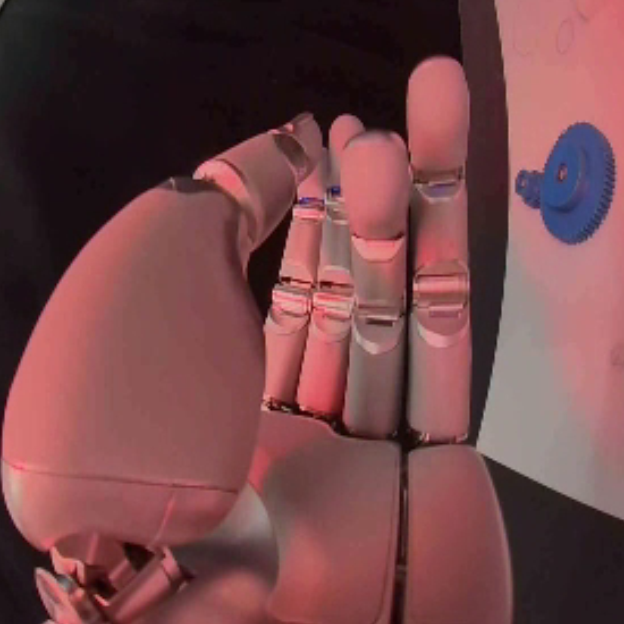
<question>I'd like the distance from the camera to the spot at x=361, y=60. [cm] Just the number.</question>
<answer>56.0</answer>
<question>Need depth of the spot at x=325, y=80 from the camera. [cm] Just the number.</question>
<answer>55.8</answer>
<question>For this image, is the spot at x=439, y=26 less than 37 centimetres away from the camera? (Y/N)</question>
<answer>N.</answer>
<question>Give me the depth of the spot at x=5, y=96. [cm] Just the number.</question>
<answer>54.3</answer>
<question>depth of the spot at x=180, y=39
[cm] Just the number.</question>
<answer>56.1</answer>
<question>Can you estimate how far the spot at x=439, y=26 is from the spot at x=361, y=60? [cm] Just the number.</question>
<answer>21.5</answer>
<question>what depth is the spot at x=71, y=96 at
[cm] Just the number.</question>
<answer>54.9</answer>
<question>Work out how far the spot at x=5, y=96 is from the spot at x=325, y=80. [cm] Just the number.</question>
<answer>101.1</answer>
